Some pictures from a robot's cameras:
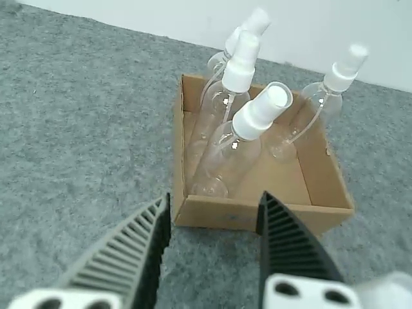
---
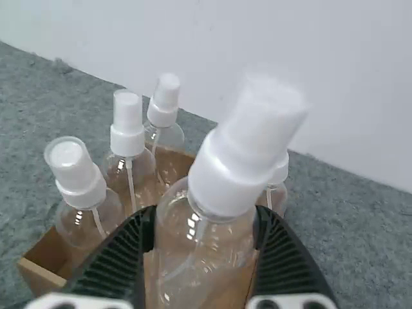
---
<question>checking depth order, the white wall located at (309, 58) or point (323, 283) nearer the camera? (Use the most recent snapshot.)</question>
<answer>Point (323, 283)</answer>
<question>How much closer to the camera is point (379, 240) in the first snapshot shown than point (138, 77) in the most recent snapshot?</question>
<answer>10.0 centimetres</answer>
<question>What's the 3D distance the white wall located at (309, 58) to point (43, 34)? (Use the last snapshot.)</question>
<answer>About 41.0 centimetres</answer>
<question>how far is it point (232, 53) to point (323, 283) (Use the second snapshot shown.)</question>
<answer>About 33.7 centimetres</answer>
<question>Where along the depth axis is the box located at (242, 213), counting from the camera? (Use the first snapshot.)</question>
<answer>About 27.6 centimetres</answer>
